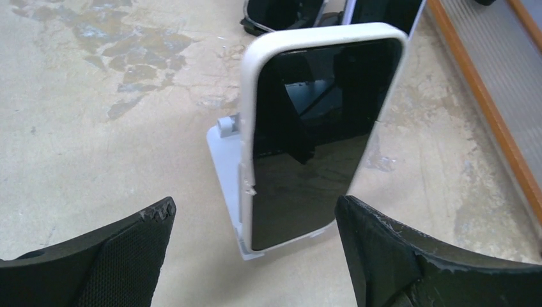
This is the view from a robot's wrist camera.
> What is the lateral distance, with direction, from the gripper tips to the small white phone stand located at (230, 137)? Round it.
left 3cm
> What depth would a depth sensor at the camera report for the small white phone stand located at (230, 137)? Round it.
25cm
